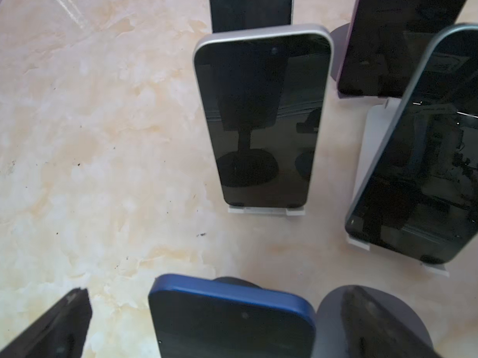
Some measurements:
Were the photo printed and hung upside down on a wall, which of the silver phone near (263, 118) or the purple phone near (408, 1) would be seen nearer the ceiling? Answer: the silver phone
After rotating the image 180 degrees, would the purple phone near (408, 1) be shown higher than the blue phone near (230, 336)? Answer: no
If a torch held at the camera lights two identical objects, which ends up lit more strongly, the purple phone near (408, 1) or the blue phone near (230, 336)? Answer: the blue phone
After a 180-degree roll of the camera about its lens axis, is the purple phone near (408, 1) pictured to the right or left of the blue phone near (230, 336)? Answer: left
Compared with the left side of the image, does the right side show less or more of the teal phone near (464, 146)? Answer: more
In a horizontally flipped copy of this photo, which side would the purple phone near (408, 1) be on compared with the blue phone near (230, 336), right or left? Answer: left
